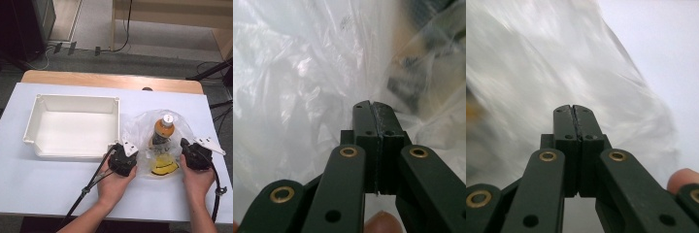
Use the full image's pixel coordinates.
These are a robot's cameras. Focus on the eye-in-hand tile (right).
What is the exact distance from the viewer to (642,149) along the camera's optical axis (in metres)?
0.139

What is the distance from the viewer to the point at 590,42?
213mm

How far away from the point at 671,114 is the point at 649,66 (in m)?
0.054

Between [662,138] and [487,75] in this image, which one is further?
[487,75]

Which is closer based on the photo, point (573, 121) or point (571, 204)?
point (573, 121)

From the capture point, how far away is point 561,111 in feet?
0.354

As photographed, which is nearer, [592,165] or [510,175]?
[592,165]

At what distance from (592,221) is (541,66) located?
13.5 centimetres

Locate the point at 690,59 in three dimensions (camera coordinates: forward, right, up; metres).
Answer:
(0.203, 0.097, 0.052)

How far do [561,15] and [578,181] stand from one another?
21.6 cm

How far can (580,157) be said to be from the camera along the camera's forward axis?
80 mm

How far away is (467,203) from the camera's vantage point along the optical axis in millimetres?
52

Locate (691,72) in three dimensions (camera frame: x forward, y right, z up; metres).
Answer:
(0.192, 0.093, 0.038)

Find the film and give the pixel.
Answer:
(548, 58)

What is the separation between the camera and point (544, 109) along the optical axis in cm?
16.5

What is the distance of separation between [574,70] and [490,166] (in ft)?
0.358

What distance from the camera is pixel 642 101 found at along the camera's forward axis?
0.169 m

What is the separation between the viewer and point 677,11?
0.258 m
